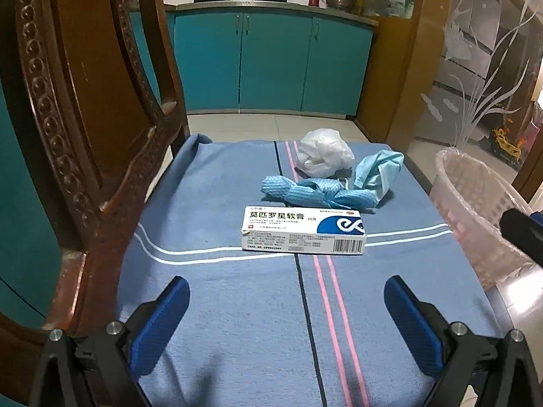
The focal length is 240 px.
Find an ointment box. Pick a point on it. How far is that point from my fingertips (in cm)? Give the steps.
Where the fingertips would meet: at (285, 274), depth ~ 13.1 cm
Ointment box: at (304, 234), depth ~ 24.4 cm
Ahead = object depth - fingertip depth = 24.4 - 13.1 = 11.3 cm
Right of the fingertips ~ 2.0 cm
Down from the fingertips ~ -1.2 cm
Distance = sqrt(ahead**2 + right**2 + down**2) = sqrt(11.3**2 + 2.0**2 + (-1.2)**2) = 11.5 cm
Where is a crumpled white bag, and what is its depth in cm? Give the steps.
Location: (323, 152)
Edges: (296, 163), (346, 143)
Size in the image = sqrt((346 - 296)**2 + (163 - 143)**2) = 54 px
True size ~ 7.6 cm
Depth = focal length * true size / size in the image = 240 * 7.6 / 54 = 33.8 cm
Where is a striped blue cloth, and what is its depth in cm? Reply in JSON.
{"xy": [256, 312], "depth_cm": 19.9}
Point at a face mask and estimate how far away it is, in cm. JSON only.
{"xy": [379, 173], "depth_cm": 28.9}
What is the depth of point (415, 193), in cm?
34.3
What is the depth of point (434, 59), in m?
0.77
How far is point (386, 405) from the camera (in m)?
0.14
